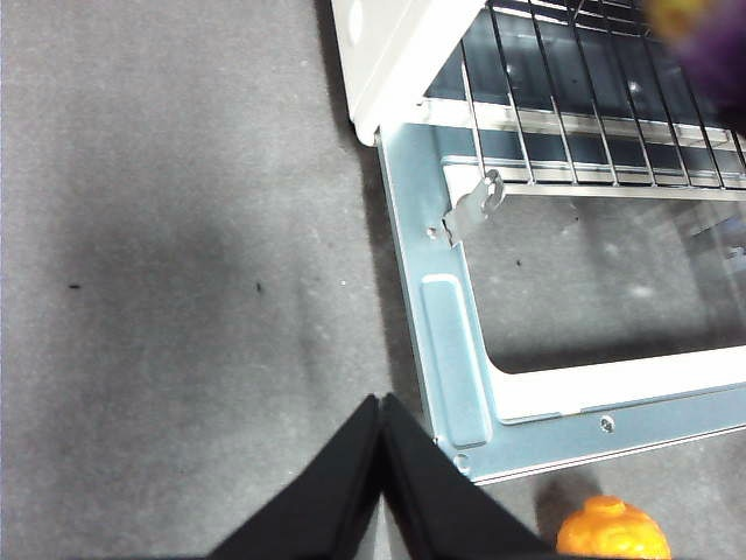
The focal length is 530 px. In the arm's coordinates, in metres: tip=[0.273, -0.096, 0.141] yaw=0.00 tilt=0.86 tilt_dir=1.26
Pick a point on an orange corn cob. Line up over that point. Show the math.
Orange corn cob: at (612, 530)
Going straight down, the gripper lands at: (291, 466)
Gap right in the image: about 0.132 m
Gap up in the image: about -0.025 m
Image right, in the arm's axes = (cos(yaw), sin(yaw)) = (cos(0.00), sin(0.00)) = (1.000, 0.000)
Image up, in the arm's axes = (-sin(yaw), cos(yaw)) = (0.000, 1.000)
Move = gap right * image right + gap up * image up = 0.132 * (1.000, 0.000) + (-0.025) * (0.000, 1.000) = (0.132, -0.025) m
New position = tip + move = (0.273, -0.096) + (0.132, -0.025) = (0.405, -0.121) m
Distance to move = sqrt(0.132^2 + (-0.025)^2) = 0.134 m
Already lined up (within 0.02 m)? 0.134 >= 0.02, so no
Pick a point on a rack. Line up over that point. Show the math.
Rack: at (593, 116)
Going straight down, the gripper lands at: (291, 466)
Gap right in the image: about 0.156 m
Gap up in the image: about 0.195 m
Image right, in the arm's axes = (cos(yaw), sin(yaw)) = (cos(0.00), sin(0.00)) = (1.000, 0.000)
Image up, in the arm's axes = (-sin(yaw), cos(yaw)) = (0.000, 1.000)
Move = gap right * image right + gap up * image up = 0.156 * (1.000, 0.000) + 0.195 * (0.000, 1.000) = (0.156, 0.195) m
New position = tip + move = (0.273, -0.096) + (0.156, 0.195) = (0.429, 0.099) m
Distance to move = sqrt(0.156^2 + 0.195^2) = 0.250 m
Already lined up (within 0.02 m)? 0.250 >= 0.02, so no
